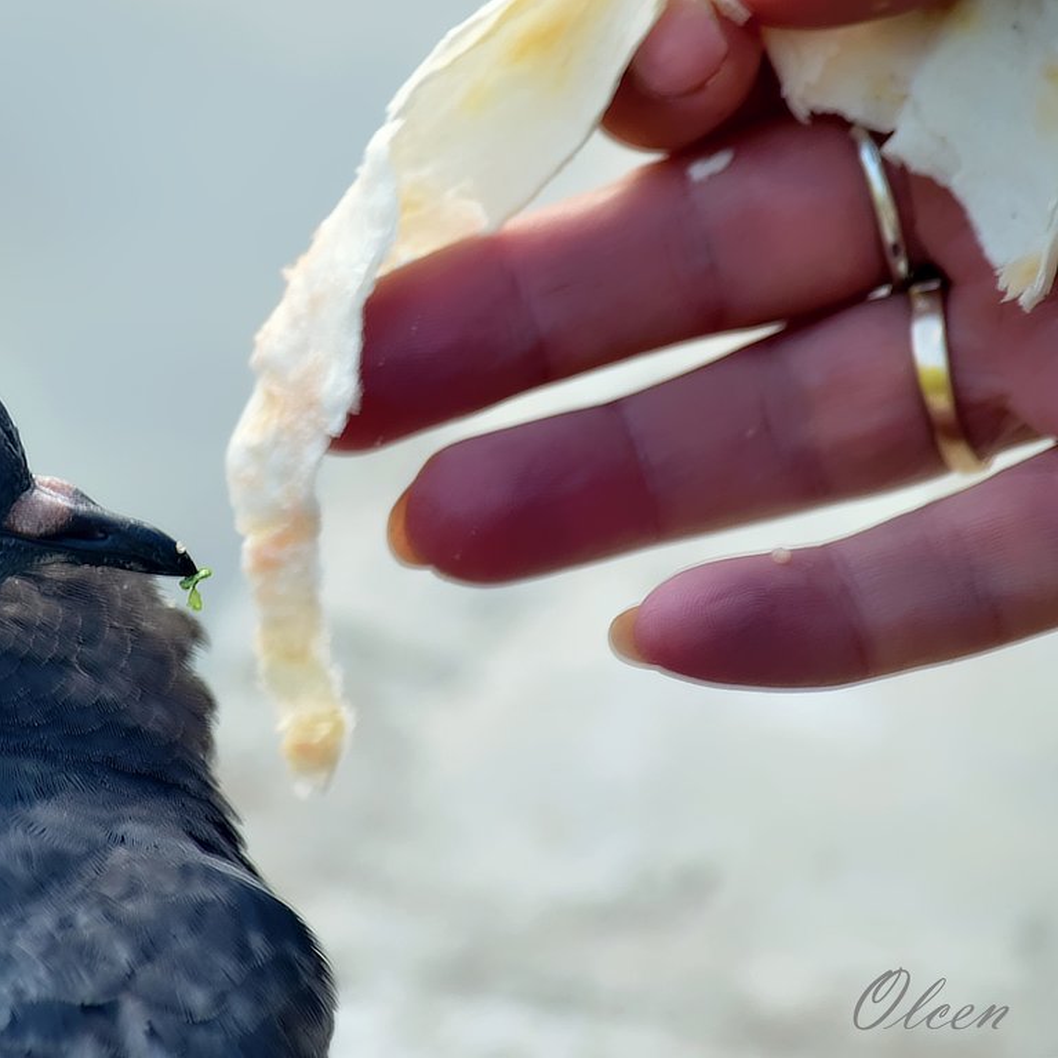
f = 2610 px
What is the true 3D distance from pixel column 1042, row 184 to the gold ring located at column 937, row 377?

2.5 centimetres

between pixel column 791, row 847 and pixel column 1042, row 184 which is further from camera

Pixel column 791, row 847

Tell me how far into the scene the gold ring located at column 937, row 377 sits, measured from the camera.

27.0 centimetres

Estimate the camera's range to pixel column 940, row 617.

27.0 centimetres

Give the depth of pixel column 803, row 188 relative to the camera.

27.2 centimetres

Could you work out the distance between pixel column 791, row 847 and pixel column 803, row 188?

14.9 centimetres

